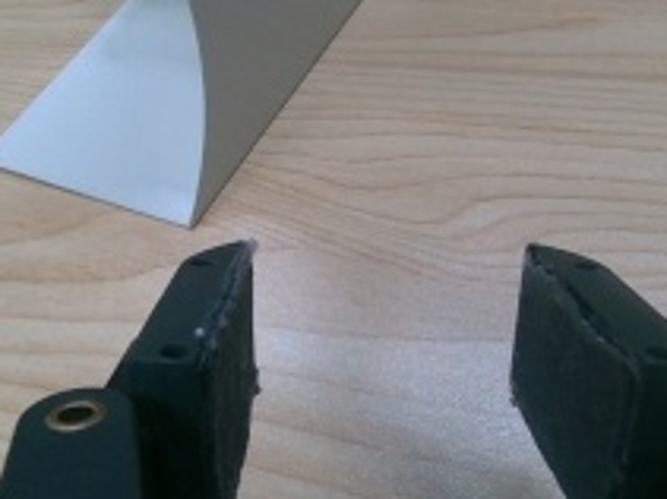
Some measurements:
In this image, the depth of point (1, 112) is roughly 23.2 cm.
From the viewpoint of this photo, point (665, 17) is 19.0 cm away.
Depth-wise, point (286, 295) exceeds point (624, 336) by 8.6 cm.
In this photo, of point (482, 497) and point (491, 14), the one closer to the camera is point (482, 497).
Point (485, 194) appears at a camera distance of 16.6 cm.
The 3D distance between point (624, 336) and point (482, 497) comes to 6.1 cm.
